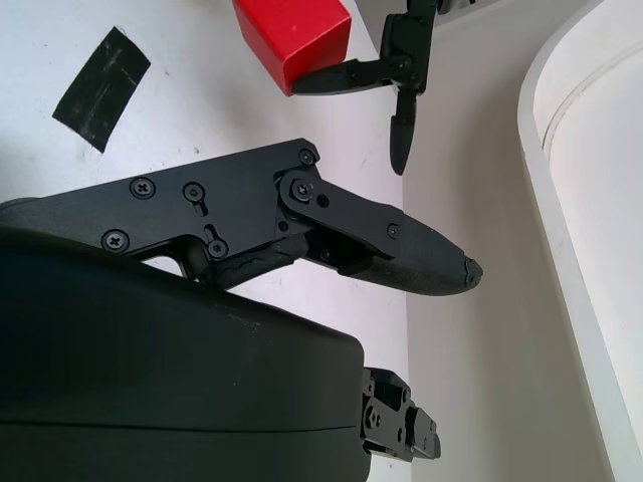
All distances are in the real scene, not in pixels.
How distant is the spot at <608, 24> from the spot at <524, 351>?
0.715 m.
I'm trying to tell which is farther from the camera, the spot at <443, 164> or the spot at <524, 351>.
The spot at <443, 164>.
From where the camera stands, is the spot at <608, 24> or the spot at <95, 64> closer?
The spot at <95, 64>.
